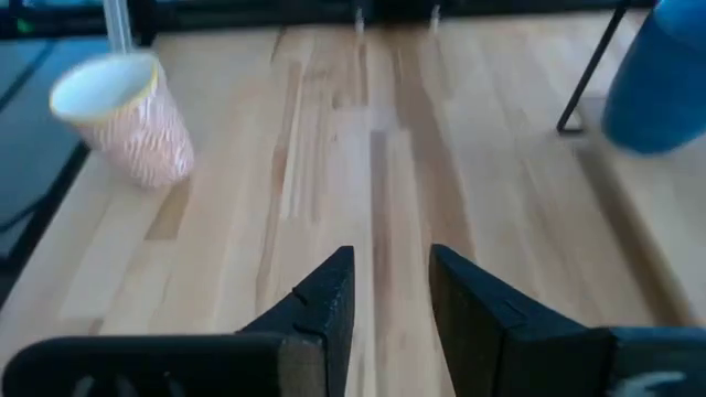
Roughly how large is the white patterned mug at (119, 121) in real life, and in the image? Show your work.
Actual span ≈ 12.1 cm
Opposite edges: (94, 58), (145, 185)
Apparent span = √((145 − 94)² + (185 − 58)²) = 137 px
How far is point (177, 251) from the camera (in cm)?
32.3
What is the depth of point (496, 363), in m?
0.06
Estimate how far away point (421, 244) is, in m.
0.32
